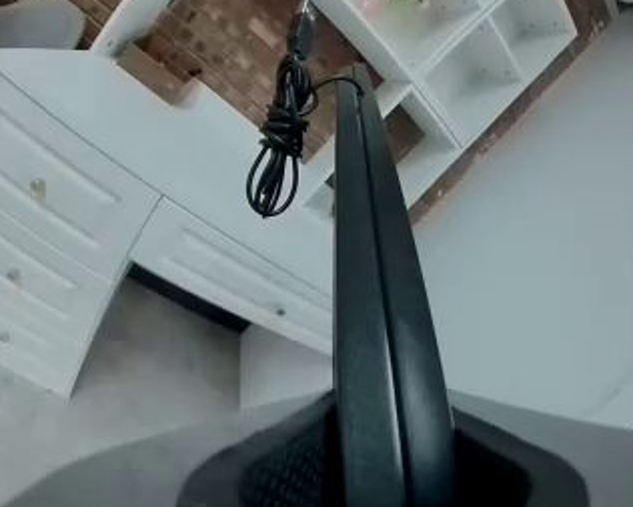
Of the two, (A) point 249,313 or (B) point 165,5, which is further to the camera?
(B) point 165,5

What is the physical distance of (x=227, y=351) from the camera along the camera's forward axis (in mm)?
1398

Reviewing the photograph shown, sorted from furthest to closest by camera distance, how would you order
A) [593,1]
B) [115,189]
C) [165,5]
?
[593,1] → [165,5] → [115,189]

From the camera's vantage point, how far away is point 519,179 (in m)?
1.057

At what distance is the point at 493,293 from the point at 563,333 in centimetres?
28.2

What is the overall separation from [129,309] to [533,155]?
1.855 m

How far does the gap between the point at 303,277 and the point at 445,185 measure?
992 mm

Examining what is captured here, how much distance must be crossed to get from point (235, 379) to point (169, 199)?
41.34 inches

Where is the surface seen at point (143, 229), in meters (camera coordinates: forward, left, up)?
(0.512, 0.307, 0.040)

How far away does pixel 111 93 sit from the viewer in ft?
1.877

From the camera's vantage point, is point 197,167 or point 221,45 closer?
point 197,167

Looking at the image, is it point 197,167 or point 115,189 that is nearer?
point 115,189

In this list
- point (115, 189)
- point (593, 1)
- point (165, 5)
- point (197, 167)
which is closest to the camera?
point (115, 189)

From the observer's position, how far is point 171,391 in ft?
3.629

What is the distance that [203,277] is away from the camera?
1.932 ft

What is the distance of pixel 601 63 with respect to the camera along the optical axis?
2.986ft

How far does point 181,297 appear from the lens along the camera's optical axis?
4.574ft

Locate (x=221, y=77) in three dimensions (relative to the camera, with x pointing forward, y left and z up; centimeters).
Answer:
(96.9, 34.9, 61.1)

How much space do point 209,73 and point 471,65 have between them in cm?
98.6

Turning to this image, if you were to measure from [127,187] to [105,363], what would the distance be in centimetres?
88.6

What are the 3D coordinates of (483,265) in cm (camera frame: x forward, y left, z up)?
(102.7, -62.5, -4.9)

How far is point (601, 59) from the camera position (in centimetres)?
91.6

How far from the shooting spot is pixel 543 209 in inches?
36.23
